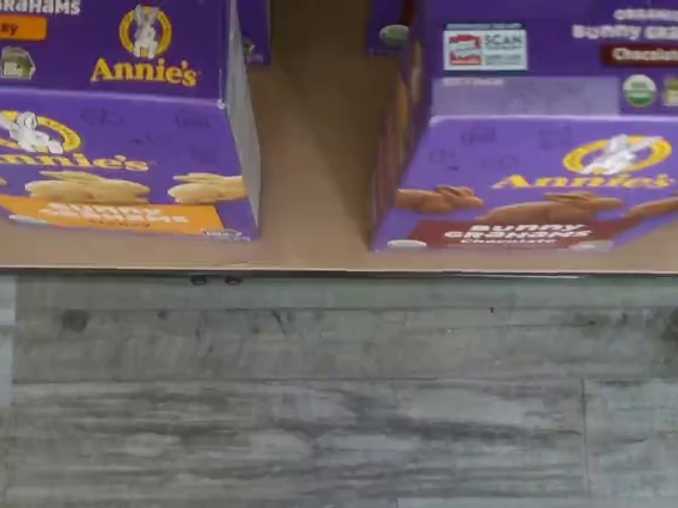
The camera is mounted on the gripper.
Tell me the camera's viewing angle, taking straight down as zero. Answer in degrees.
11°.
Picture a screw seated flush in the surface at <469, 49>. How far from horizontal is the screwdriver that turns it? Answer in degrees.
88°.
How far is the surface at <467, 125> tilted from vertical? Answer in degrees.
5°.
